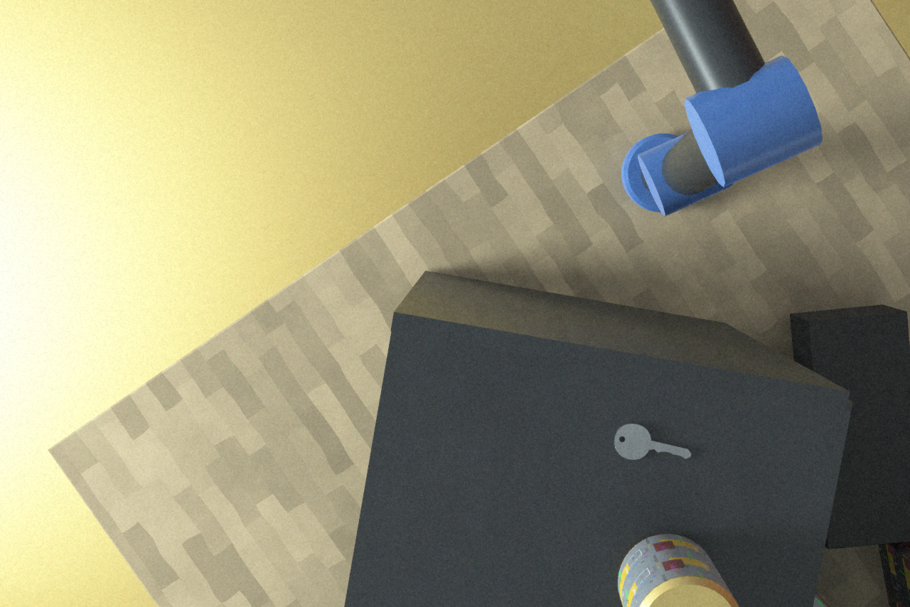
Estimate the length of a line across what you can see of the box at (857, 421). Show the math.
Real size ≈ 22.9 cm
Edge pixels: (847, 308), (869, 545)
Size in pixels = √((869 − 847)² + (545 − 308)²) = 238 px
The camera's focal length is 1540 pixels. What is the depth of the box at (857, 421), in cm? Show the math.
Distance = focal length × real size / size in pixels = 1540 × 22.9 / 238 = 148.2 cm
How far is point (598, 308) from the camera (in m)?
1.44
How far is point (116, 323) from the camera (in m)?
2.41
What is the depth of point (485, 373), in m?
1.03
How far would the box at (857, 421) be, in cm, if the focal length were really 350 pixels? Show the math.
Distance = focal length × real size / size in pixels = 350 × 22.9 / 238 = 33.7 cm
